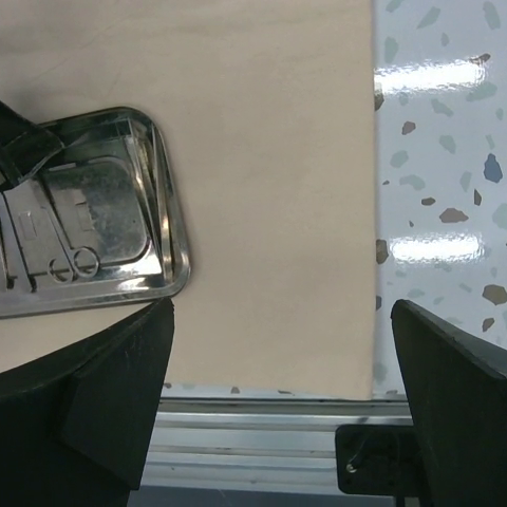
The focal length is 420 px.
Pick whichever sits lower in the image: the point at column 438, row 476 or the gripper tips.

the point at column 438, row 476

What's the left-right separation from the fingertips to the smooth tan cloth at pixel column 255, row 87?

left: 23 mm

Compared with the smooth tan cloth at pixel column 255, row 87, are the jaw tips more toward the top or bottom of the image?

bottom

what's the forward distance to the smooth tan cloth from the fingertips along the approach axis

223 mm

